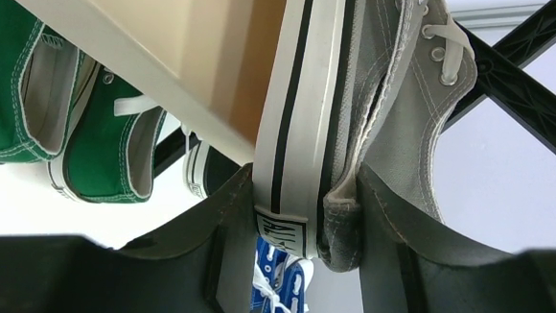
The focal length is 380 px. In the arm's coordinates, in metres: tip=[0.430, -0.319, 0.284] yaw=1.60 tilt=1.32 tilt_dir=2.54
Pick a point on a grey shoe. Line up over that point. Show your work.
Grey shoe: at (354, 79)
Where the gripper would land: (63, 160)
Error right in the picture ~ -0.011 m (measured in the arm's xy plane; from this camera angle, the point appears right of the landing spot)
Error up in the picture ~ 0.033 m
Picture right, in the arm's axes = (cos(yaw), sin(yaw)) = (cos(1.60), sin(1.60)) = (-0.029, 1.000)
Picture up, in the arm's axes = (-sin(yaw), cos(yaw)) = (-1.000, -0.029)
Move = error right * picture right + error up * picture up = -0.011 * (-0.029, 1.000) + 0.033 * (-1.000, -0.029) = (-0.033, -0.012) m
Goal = tip + move = (0.430, -0.319) + (-0.033, -0.012) = (0.397, -0.331) m
Distance to move = sqrt((-0.033)**2 + (-0.012)**2) = 0.035 m
Lined up already (within 0.02 m)? 0.035 >= 0.02, so no
